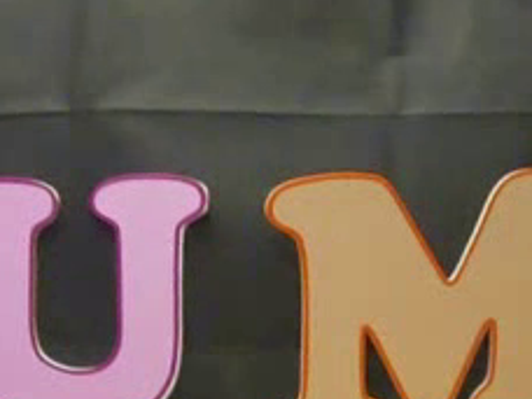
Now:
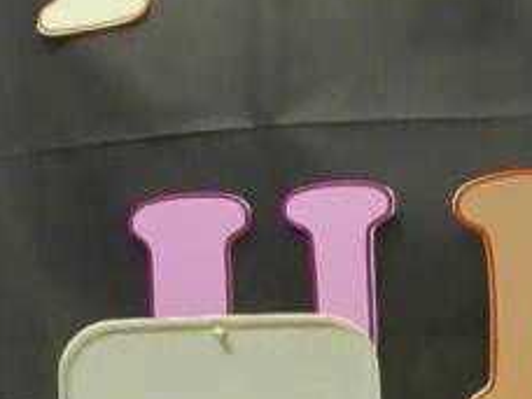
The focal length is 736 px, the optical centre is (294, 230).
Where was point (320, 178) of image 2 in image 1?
[135, 169]
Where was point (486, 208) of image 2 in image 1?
[302, 212]
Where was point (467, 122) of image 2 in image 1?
[298, 118]
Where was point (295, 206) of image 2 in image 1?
[105, 198]
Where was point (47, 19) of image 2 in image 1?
out of view
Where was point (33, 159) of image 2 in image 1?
out of view
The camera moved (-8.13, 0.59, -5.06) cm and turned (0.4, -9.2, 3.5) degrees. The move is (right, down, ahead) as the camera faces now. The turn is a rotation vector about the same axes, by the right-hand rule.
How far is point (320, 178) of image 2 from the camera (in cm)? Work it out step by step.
Same point in image 1: (135, 169)
Lens distortion: too large to triangulate
Estimated depth: about 82.9 cm
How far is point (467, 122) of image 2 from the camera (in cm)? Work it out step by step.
Same point in image 1: (298, 118)
Lens distortion: too large to triangulate
Estimated depth: about 79.9 cm
